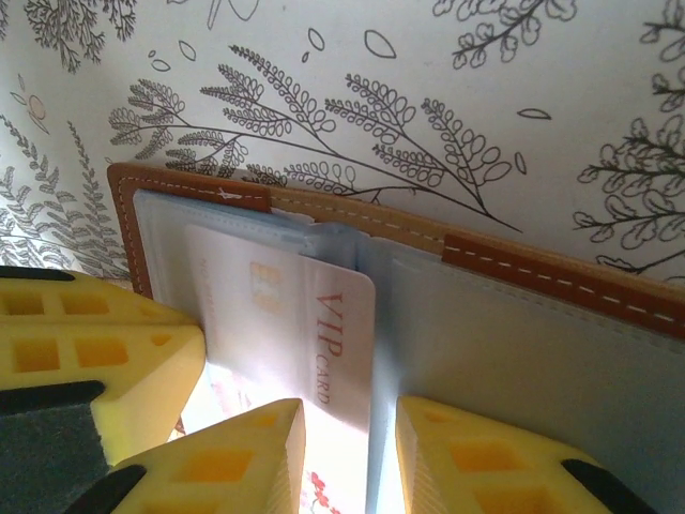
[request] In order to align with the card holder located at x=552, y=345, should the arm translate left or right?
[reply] Right.
